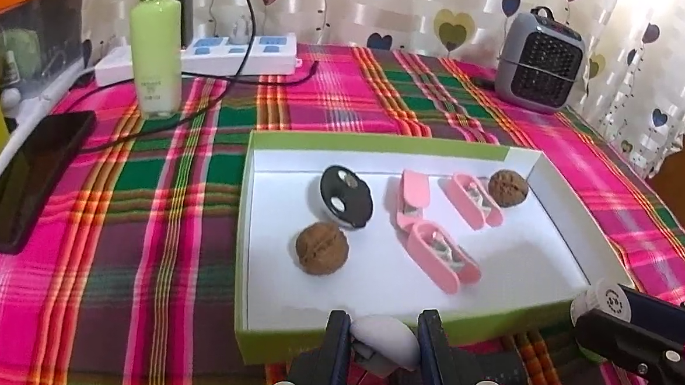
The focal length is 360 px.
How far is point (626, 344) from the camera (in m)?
0.119
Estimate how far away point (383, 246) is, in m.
0.224
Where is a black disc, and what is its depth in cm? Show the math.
Location: (346, 196)
Edges: (321, 174), (370, 219)
Span in pixels = √((370 − 321)² + (219 − 174)²) = 67 px
Real span ≈ 4.1 cm
Distance = focal length × real span / span in pixels = 360 × 4.1 / 67 = 22.0 cm
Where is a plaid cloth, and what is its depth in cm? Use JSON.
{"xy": [92, 300], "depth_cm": 15.1}
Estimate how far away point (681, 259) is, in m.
0.297
